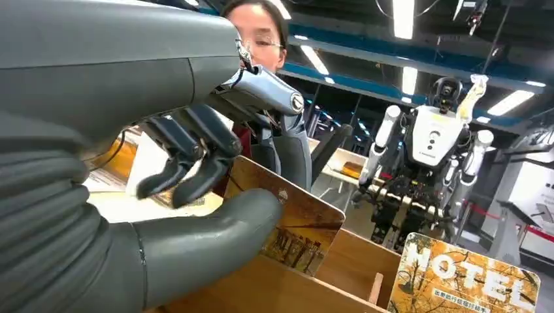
Please determine how far apart the spot at (287,269) and the spot at (439,222) are. In m, please. Round it.
Answer:
2.0 m
what's the gap in depth from the spot at (388,287) to the spot at (435,148)
In m, please. Round it.
Answer:
1.6 m
Need the camera-distance difference: the spot at (439,222) minus the spot at (287,269). In m, please. Round it.
Answer:
1.7 m
Tell me if the spot at (362,186) is beyond 4 m from the camera.
Answer:
no
How much more distant than the spot at (230,287) is the spot at (375,178)? In m, please. Round it.
Answer:
1.9 m
